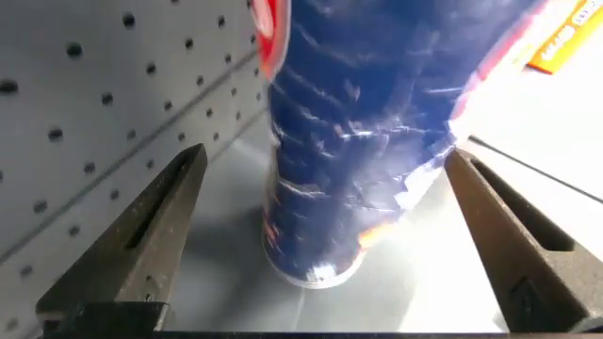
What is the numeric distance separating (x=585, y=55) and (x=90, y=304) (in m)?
0.494

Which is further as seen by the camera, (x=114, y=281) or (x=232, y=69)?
(x=232, y=69)

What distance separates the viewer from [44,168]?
13.7 cm

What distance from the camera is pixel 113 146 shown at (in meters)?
0.163

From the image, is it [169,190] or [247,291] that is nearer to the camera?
[169,190]

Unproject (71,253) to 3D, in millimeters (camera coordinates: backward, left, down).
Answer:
(-170, 127, 42)

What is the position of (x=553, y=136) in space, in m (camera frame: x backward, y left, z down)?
(-0.283, -0.222, -0.036)

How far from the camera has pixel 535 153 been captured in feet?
0.883

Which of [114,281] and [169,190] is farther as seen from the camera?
[169,190]

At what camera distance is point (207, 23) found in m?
0.178

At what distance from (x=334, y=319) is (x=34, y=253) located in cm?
15.7

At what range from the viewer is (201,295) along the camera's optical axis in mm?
183

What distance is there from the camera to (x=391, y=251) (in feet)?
0.681

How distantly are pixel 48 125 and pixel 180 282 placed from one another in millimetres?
107

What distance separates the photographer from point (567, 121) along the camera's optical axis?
0.296 metres

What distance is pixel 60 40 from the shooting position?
0.387 ft

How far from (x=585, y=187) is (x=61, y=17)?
34.7 cm

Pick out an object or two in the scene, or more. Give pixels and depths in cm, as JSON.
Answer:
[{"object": "tube", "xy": [358, 141], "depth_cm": 8.8}]
